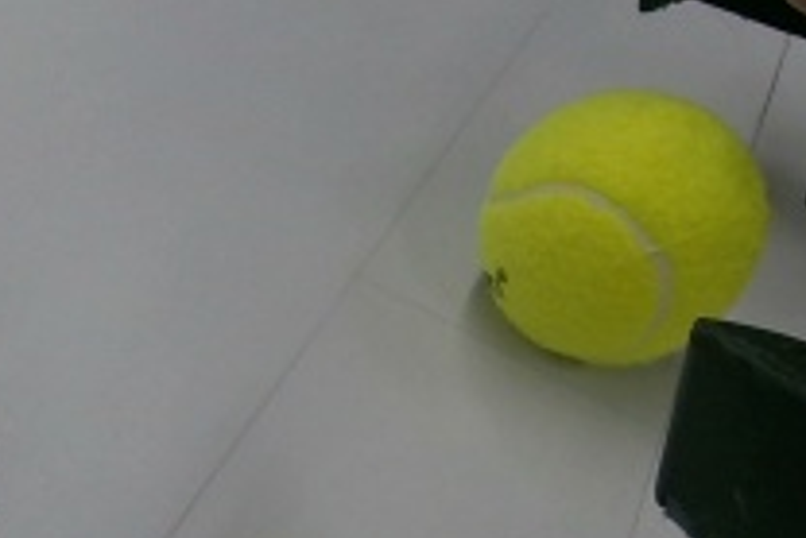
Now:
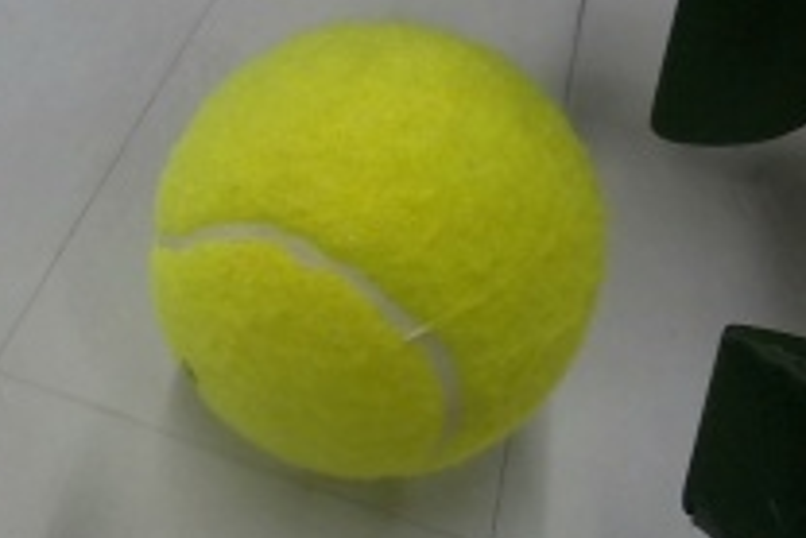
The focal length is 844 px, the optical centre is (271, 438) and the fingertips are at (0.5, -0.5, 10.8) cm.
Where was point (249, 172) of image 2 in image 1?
[569, 158]
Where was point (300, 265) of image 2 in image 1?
[592, 206]
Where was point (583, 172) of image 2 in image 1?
[757, 182]
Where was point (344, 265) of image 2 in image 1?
[618, 208]
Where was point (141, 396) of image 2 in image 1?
[449, 301]
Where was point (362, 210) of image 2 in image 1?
[633, 180]
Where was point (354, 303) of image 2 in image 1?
[620, 229]
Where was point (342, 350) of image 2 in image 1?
[609, 255]
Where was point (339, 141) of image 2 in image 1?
[623, 144]
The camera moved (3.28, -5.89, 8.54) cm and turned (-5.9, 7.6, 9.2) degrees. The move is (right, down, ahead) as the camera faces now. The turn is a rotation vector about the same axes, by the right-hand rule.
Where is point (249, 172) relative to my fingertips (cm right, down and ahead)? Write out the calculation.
Same point in image 1: (569, 158)
Lens distortion: small
With the camera's turn undone = (569, 158) rotated by (5.9, -7.6, -9.2) degrees = (403, 33)
Shift in x = 403 - 249 = 154 px
Pixels from centre = 403 - 271 = 132 px
Depth = (focal length * move right - pixels from centre * move ahead) / shift = (844 * 3.28 - 132 * 8.54) / 154 = (2768.32 - 1127.28) / 154 = 1641.04 / 154 = 10.7 cm
Right of the camera = (x - centre x) * depth / focal length = (249 - 271) * 10.7 / 844 = -0.3 cm
Down from the camera = (y - centre y) * depth / focal length = (172 - 438) * 10.7 / 844 = -3.4 cm
Offset = (right, down, depth) - fingertips = (-0.3, -3.4, 10.7) - (0.5, -0.5, 10.8) = (-0.8, -2.9, -0.1) cm
Would the fingertips close on that exact spot? no
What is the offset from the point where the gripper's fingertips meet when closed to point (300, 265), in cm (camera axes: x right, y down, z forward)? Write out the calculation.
Same point in image 1: (592, 206)
Lens distortion: small
With the camera's turn undone = (592, 206) rotated by (5.9, -7.6, -9.2) degrees = (432, 80)
Shift in y = 80 - 265 = -185 px
Pixels from centre = 80 - 438 = -358 px
Depth = (focal length * move down - pixels from centre * move ahead) / shift = (844 * (-5.89) - (-358) * 8.54) / (-185) = (-4971.16 - (-3057.32)) / (-185) = -1913.84 / (-185) = 10.3 cm
Right of the camera = (x - centre x) * depth / focal length = (300 - 271) * 10.3 / 844 = 0.4 cm
Down from the camera = (y - centre y) * depth / focal length = (265 - 438) * 10.3 / 844 = -2.1 cm
Offset = (right, down, depth) - fingertips = (0.4, -2.1, 10.3) - (0.5, -0.5, 10.8) = (-0.1, -1.6, -0.5) cm
Would the fingertips close on that exact spot? maybe
